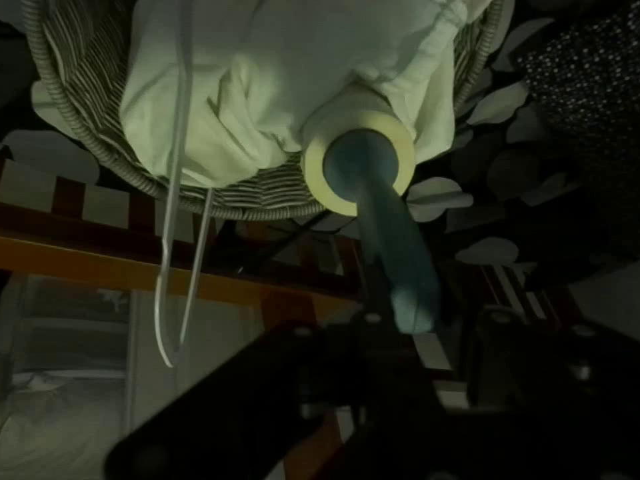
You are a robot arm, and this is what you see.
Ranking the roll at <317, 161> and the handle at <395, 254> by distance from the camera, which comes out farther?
roll
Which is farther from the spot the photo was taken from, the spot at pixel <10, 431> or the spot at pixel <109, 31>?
spot at pixel <10, 431>
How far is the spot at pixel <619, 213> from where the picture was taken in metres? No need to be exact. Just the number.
0.85
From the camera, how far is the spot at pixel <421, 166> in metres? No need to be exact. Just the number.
0.76
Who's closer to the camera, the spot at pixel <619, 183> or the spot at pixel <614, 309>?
spot at pixel <619, 183>
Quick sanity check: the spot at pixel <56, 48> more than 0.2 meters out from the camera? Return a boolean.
True
